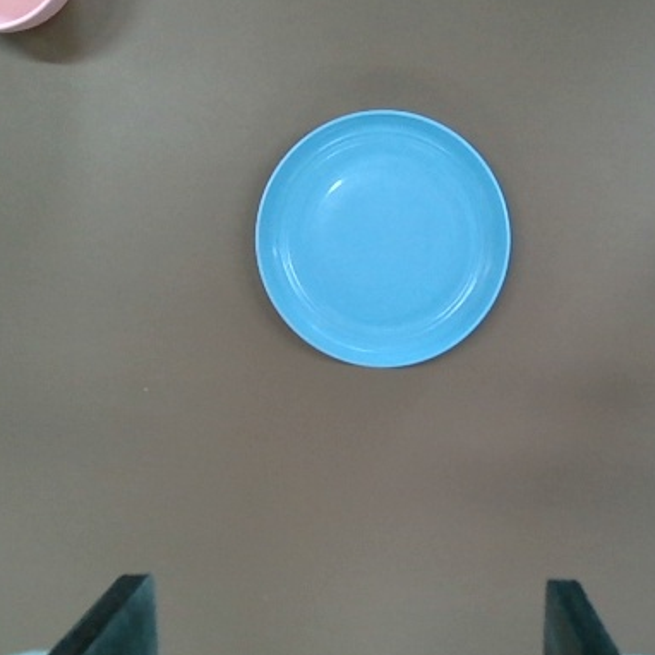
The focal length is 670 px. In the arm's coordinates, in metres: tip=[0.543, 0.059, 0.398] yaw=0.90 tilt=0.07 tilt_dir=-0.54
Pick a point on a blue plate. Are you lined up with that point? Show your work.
Blue plate: pixel (383, 230)
Where the gripper would land: (377, 338)
Error right in the image ~ 0.006 m
Error up in the image ~ 0.088 m
Image right, in the arm's axes = (cos(yaw), sin(yaw)) = (cos(0.90), sin(0.90)) = (0.622, 0.783)
Image up, in the arm's axes = (-sin(yaw), cos(yaw)) = (-0.783, 0.622)
Move = error right * image right + error up * image up = 0.006 * (0.622, 0.783) + 0.088 * (-0.783, 0.622) = (-0.065, 0.059) m
Goal = tip + move = (0.543, 0.059) + (-0.065, 0.059) = (0.478, 0.118) m
Distance to move = sqrt((-0.065)**2 + 0.059**2) = 0.088 m
Lined up (within 0.02 m)? 0.088 >= 0.02, so no
